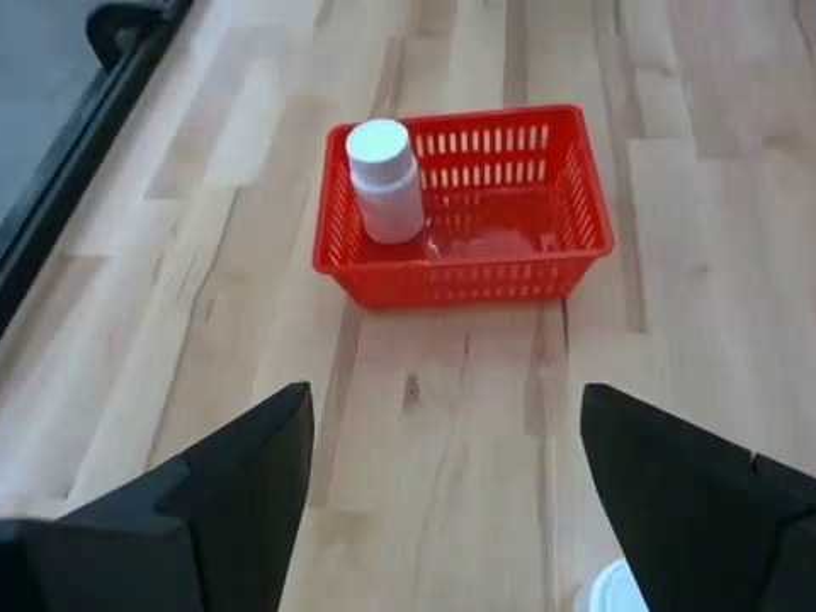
The white bottle at (385, 172) width? Answer: 3.9 cm
What's the physical length of the white bottle at (385, 172)? Answer: 7.7 cm
Compare the depth of the red basket and the white bottle at (385, 172); which is closer to the camera? Answer: the white bottle
